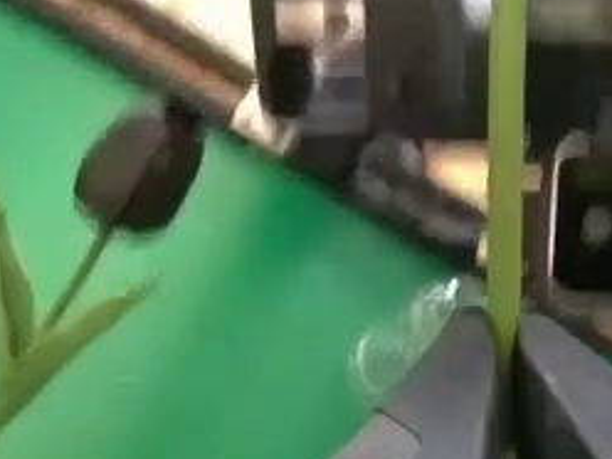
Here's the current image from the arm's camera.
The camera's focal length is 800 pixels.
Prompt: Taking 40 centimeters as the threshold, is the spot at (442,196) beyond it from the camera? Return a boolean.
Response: true

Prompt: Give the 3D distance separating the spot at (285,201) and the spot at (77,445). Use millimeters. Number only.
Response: 252

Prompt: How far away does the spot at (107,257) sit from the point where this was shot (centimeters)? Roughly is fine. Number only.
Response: 58

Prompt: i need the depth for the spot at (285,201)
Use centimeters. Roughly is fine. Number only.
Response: 67

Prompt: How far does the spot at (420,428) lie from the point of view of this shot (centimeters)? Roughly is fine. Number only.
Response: 7

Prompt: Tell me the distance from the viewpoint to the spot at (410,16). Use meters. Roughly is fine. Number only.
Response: 0.17

